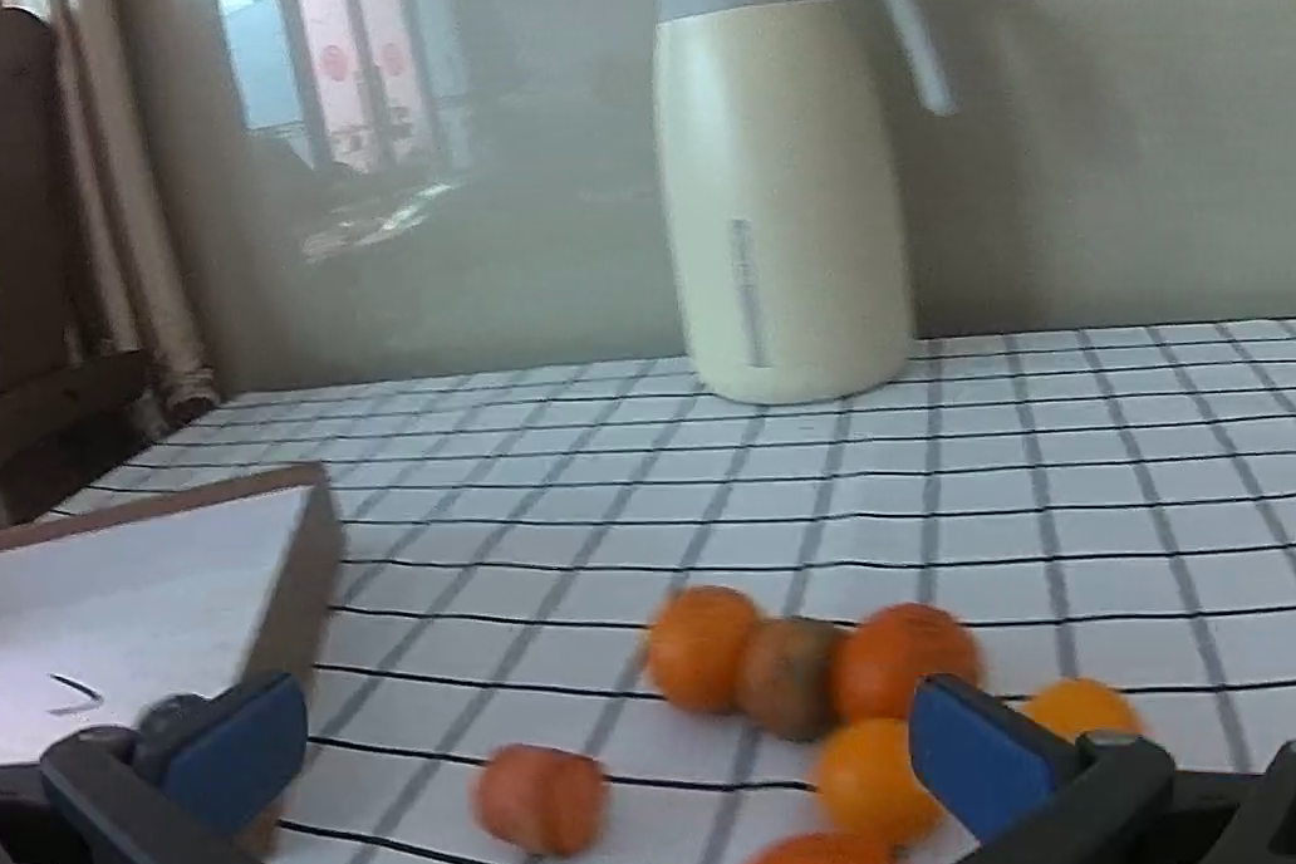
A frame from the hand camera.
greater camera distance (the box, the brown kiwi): the box
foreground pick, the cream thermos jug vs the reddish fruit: the reddish fruit
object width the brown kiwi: 1.0 inches
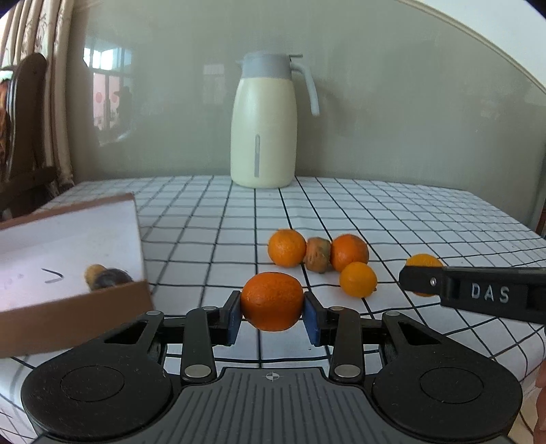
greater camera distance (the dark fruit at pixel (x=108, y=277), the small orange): the small orange
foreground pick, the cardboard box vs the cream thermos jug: the cardboard box
